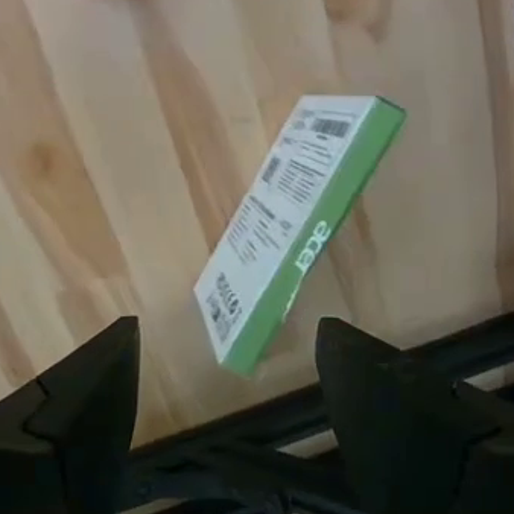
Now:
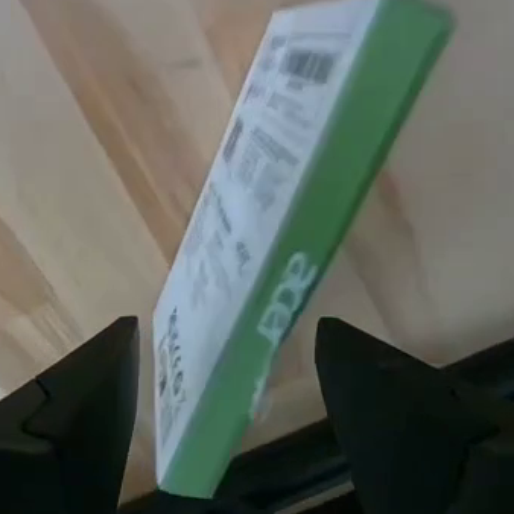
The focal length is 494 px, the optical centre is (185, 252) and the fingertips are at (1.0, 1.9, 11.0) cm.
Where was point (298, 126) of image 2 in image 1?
[324, 158]
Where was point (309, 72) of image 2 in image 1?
[332, 131]
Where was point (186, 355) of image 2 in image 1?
[239, 291]
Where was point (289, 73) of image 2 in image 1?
[318, 131]
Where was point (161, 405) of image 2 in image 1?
[217, 325]
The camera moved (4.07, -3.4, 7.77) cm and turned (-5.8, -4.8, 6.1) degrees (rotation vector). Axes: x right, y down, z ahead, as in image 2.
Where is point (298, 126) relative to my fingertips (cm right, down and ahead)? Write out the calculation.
In image 1: (324, 158)
Lens distortion: small
Corrected for the turn = (324, 158) rotated by (5.8, 4.8, -6.1) degrees = (360, 84)
Disparity in x = 360 - 298 = 62 px
Pixels from centre = 360 - 185 = 175 px
Depth = (focal length × move right - pixels from centre × move ahead) / disparity = (494 × 4.07 - 175 × 7.77) / 62 = (2010.58 - 1359.75) / 62 = 650.83 / 62 = 10.5 cm
Right of the camera = (x - centre x) × depth / focal length = (298 - 185) × 10.5 / 494 = 2.4 cm
Down from the camera = (y - centre y) × depth / focal length = (126 - 252) × 10.5 / 494 = -2.7 cm
From the fingertips = (right, down, depth) - fingertips = (2.4, -2.7, 10.5) - (1.0, 1.9, 11.0) = (1.4, -4.6, -0.5) cm
Would closing now pinch that exact spot? no
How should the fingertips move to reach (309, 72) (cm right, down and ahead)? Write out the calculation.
In image 1: (332, 131)
Lens distortion: small
Corrected for the turn = (332, 131) rotated by (5.8, 4.8, -6.1) degrees = (366, 54)
Disparity in x = 366 - 309 = 57 px
Pixels from centre = 366 - 185 = 181 px
Depth = (focal length × move right - pixels from centre × move ahead) / disparity = (494 × 4.07 - 181 × 7.77) / 57 = (2010.58 - 1406.37) / 57 = 604.21 / 57 = 10.6 cm
Right of the camera = (x - centre x) × depth / focal length = (309 - 185) × 10.6 / 494 = 2.7 cm
Down from the camera = (y - centre y) × depth / focal length = (72 - 252) × 10.6 / 494 = -3.9 cm
From the fingertips = (right, down, depth) - fingertips = (2.7, -3.9, 10.6) - (1.0, 1.9, 11.0) = (1.7, -5.8, -0.4) cm
Would closing now pinch that exact spot? no
